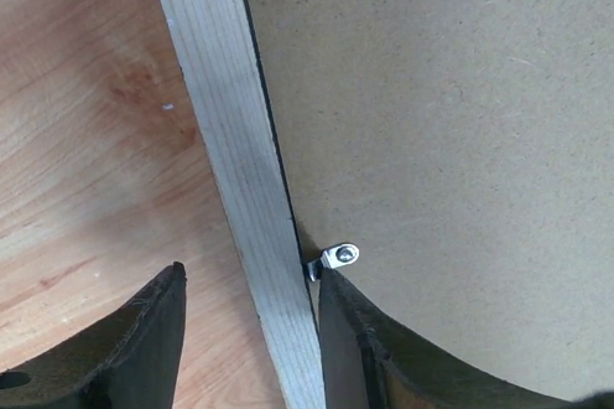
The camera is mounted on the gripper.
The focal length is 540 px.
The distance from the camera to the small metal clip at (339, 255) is 15.5 cm.
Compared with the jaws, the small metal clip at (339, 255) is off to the right.
